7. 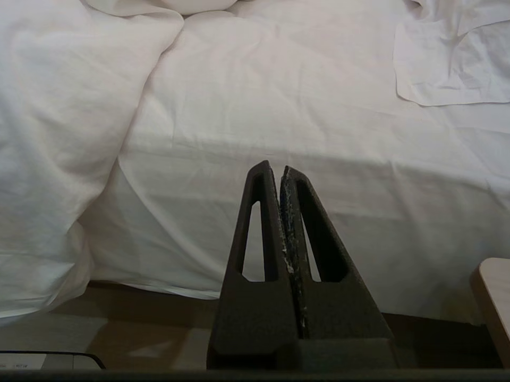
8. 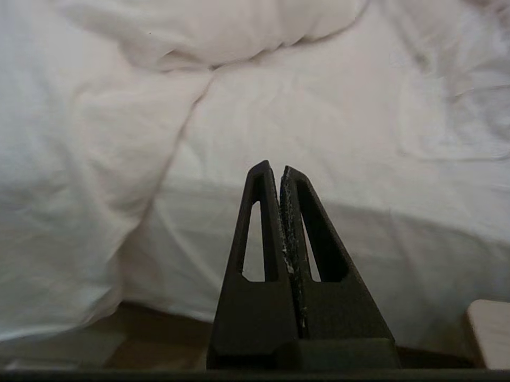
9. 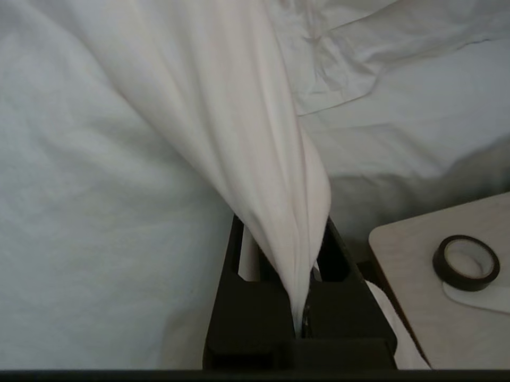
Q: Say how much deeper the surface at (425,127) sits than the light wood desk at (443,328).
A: 9 cm.
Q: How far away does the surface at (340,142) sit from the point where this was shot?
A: 42 cm.
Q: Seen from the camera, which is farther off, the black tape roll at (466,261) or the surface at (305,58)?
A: The surface at (305,58).
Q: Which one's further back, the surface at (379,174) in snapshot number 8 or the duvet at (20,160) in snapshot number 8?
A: The surface at (379,174) in snapshot number 8.
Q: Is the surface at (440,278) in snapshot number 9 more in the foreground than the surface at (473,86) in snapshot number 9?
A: Yes.
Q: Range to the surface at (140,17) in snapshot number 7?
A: 41 cm.
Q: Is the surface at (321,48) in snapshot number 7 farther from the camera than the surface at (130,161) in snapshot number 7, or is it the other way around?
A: The surface at (321,48) in snapshot number 7.
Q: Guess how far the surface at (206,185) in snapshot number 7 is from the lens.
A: 34 cm.
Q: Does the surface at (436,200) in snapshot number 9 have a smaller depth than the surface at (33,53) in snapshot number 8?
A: No.
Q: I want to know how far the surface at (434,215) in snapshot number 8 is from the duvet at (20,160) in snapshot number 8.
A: 42 cm.
